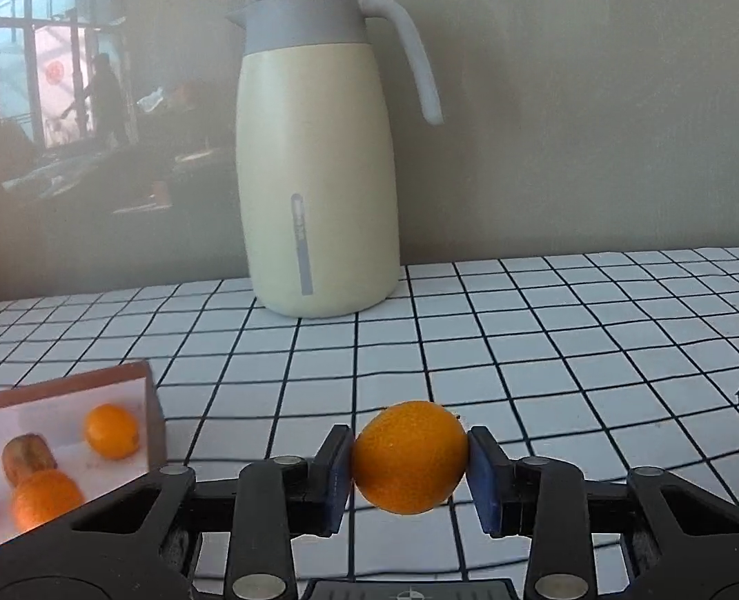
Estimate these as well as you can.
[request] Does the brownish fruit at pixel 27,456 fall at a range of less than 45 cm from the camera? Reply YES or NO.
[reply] YES
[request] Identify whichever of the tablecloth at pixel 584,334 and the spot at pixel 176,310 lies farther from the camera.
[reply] the spot at pixel 176,310
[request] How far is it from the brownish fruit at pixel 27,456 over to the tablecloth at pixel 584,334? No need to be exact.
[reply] 38 cm
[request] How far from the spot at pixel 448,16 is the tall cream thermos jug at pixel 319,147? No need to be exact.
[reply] 22 cm
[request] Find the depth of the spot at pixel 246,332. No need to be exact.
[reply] 42 cm
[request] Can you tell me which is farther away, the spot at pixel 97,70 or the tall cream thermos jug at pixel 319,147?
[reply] the spot at pixel 97,70
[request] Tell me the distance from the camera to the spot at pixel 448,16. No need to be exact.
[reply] 46 cm
